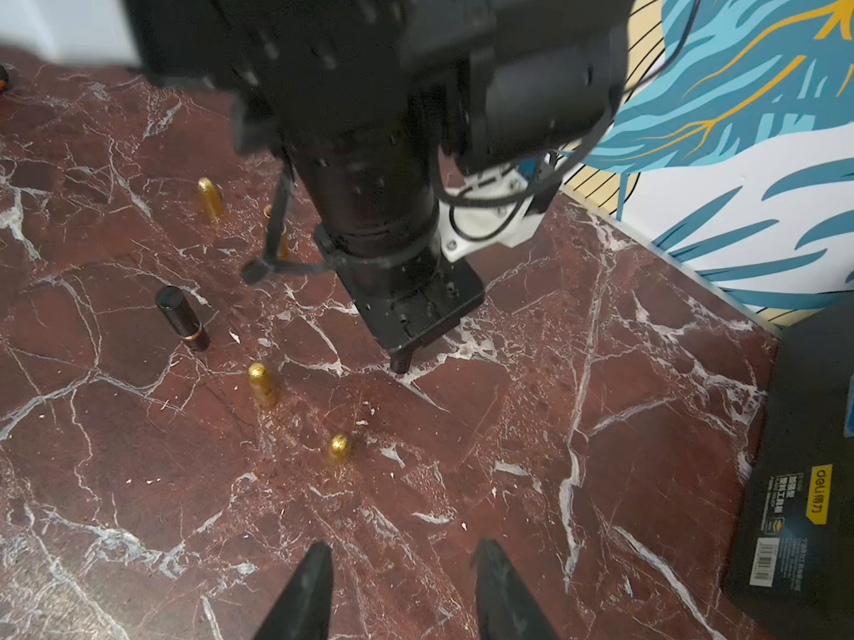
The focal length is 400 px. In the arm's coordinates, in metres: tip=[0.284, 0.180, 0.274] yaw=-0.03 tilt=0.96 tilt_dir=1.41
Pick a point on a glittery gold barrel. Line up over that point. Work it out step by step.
Glittery gold barrel: at (265, 393)
Spot straight below the gripper: (341, 558)
Gap right in the image ≈ -0.073 m
Gap up in the image ≈ 0.111 m
Image right, in the arm's axes = (cos(yaw), sin(yaw)) = (cos(-0.03), sin(-0.03)) = (1.000, -0.030)
Image up, in the arm's axes = (-sin(yaw), cos(yaw)) = (0.030, 1.000)
Move = gap right × image right + gap up × image up = -0.073 × (1.000, -0.030) + 0.111 × (0.030, 1.000) = (-0.070, 0.113) m
Goal = tip + move = (0.284, 0.180) + (-0.070, 0.113) = (0.214, 0.293) m
Distance to move = √((-0.070)² + 0.113²) = 0.133 m
Lined up before the move (within 0.02 m)? 0.133 ≥ 0.02, so no
